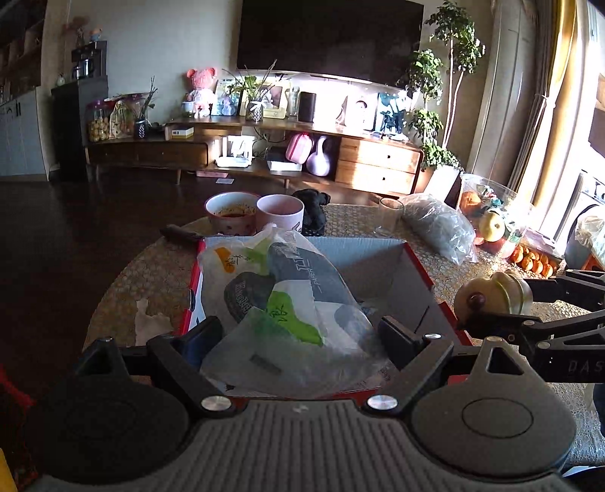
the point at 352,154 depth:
1.62 m
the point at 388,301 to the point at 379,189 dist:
1.42 m
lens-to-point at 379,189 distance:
1.72 m
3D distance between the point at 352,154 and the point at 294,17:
1.02 m
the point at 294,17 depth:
1.36 m
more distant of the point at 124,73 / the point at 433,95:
the point at 124,73
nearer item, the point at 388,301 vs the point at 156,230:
the point at 388,301
